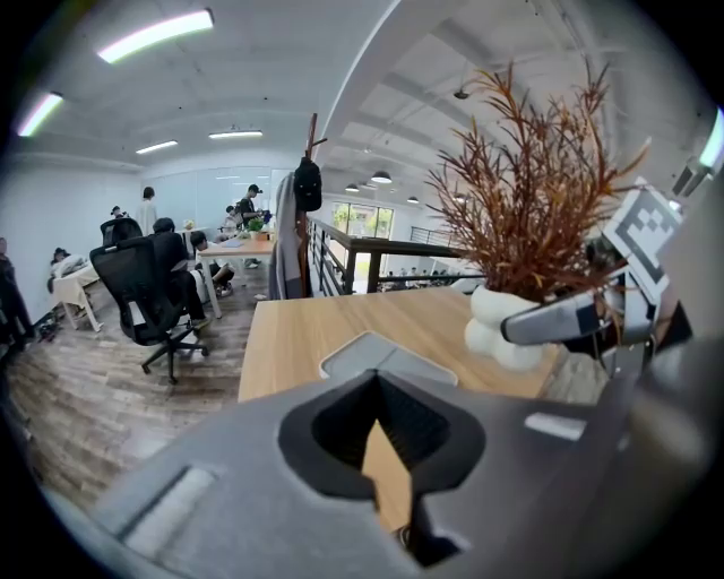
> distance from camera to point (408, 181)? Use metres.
5.68 meters
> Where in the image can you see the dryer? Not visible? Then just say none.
none
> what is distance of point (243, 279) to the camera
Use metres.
2.42 meters
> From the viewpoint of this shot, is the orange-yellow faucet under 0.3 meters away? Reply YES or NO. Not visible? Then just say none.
none
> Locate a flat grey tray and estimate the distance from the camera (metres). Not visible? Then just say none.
(372, 353), 0.48 meters
